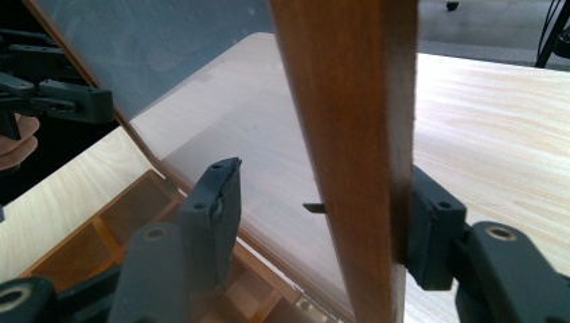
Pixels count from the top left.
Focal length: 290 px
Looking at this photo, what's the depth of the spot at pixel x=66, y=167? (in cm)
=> Depth: 44.7 centimetres.
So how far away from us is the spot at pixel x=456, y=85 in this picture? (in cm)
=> Depth: 32.5 centimetres.
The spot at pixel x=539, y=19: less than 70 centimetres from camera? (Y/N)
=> N
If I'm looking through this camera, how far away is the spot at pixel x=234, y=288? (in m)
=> It's about 0.237 metres away.
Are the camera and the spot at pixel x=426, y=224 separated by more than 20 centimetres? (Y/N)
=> N
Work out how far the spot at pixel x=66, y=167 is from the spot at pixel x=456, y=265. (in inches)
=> About 21.0 inches apart.
